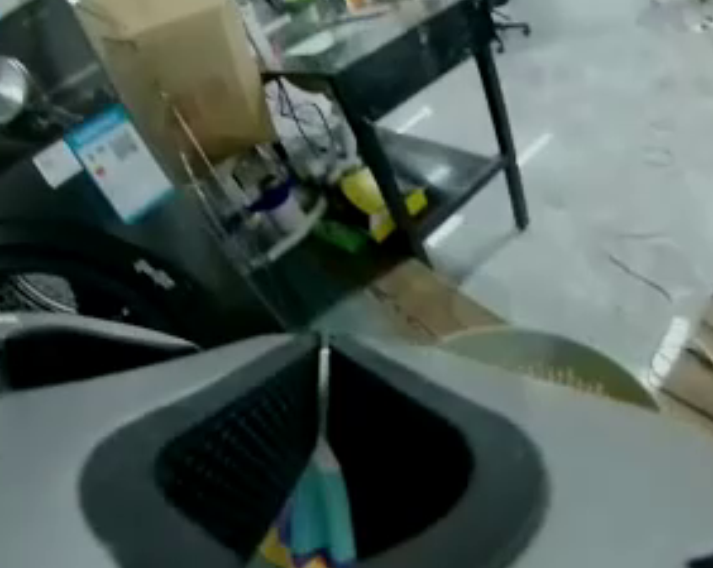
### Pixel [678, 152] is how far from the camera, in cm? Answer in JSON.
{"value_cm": 121.9}

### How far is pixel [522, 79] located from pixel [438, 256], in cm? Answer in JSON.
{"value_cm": 150.1}

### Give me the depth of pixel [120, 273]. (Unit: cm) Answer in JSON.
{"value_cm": 41.5}

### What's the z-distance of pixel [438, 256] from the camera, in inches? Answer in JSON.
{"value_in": 55.8}

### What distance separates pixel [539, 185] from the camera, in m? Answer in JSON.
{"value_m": 1.444}

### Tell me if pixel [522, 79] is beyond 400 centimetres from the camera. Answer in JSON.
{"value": false}

